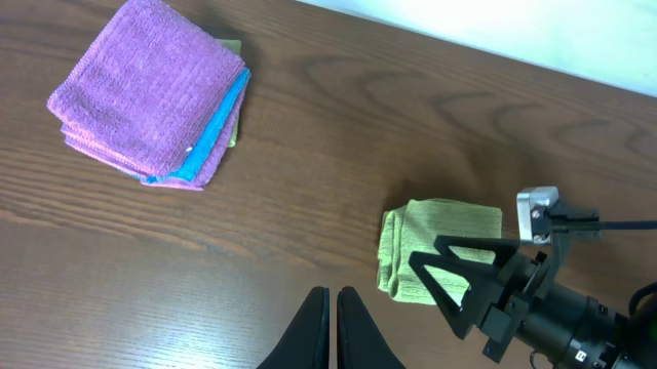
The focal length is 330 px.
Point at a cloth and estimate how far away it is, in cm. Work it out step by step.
Position in the image: (145, 103)
Edges: (111, 165), (204, 32)
Size in the image = √((204 - 111)² + (165 - 32)²) = 162 px
Real size ≈ 15.1 cm
Distance from the camera = focal length · real size / size in the image = 330 · 15.1 / 162 = 30.8 cm
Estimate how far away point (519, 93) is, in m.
0.50
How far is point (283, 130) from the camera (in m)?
0.43
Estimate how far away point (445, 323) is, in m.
0.42
